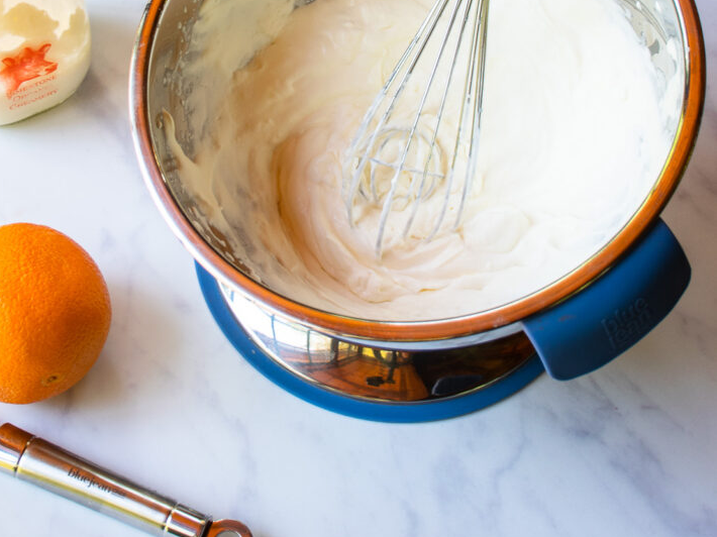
Of the orange fruit and the stainless steel whisk, nearest the camera position is the orange fruit.
